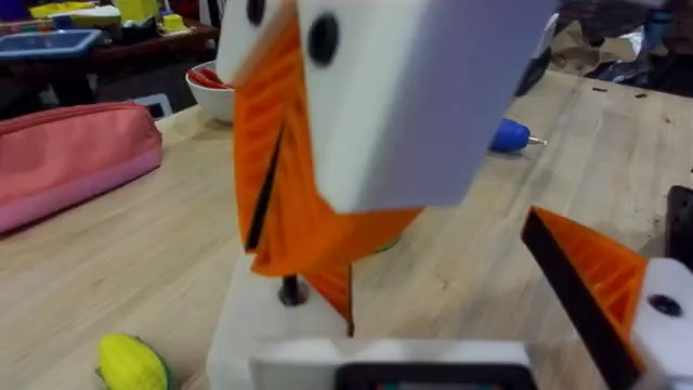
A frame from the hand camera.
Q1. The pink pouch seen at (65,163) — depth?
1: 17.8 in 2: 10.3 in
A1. 1

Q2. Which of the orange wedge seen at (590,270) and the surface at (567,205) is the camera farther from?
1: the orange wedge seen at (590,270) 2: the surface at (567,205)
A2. 2

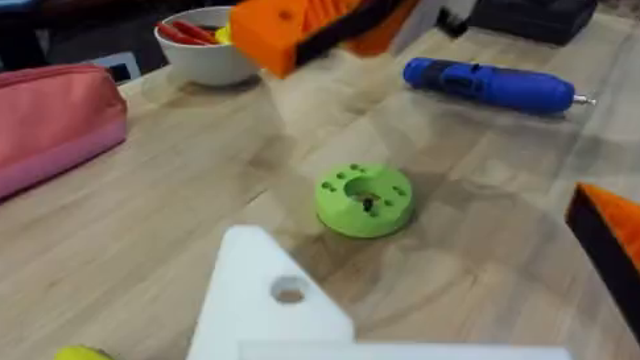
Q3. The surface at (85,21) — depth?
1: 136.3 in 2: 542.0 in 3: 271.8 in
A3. 1

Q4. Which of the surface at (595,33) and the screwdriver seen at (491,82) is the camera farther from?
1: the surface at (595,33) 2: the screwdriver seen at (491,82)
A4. 1

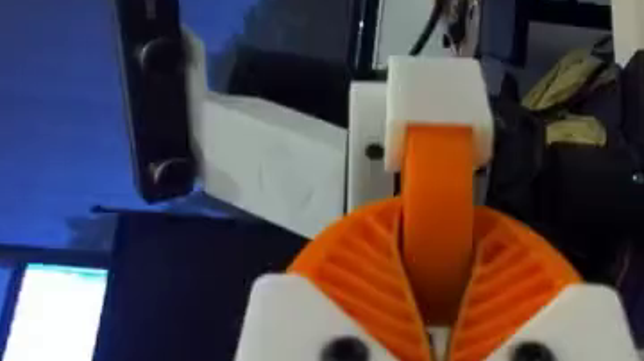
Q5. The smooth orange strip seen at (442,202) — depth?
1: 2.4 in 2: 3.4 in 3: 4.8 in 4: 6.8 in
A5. 4

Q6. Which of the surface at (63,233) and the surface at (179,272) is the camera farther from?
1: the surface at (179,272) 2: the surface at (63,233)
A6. 2

